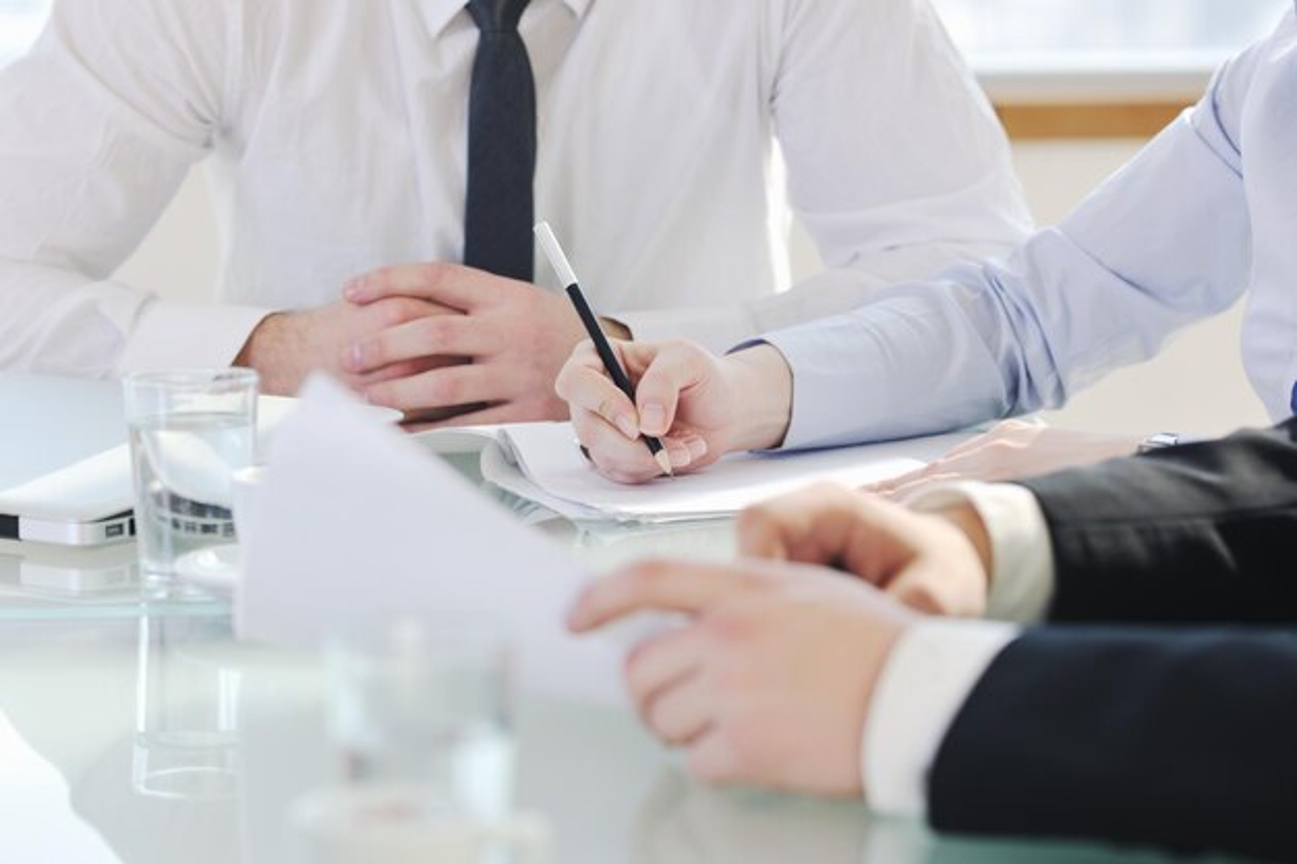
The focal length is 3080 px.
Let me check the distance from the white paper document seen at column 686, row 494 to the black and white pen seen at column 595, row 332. about 0.12 m
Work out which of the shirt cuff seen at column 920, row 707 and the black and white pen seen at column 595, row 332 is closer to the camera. the shirt cuff
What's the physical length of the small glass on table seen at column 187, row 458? about 0.10 m
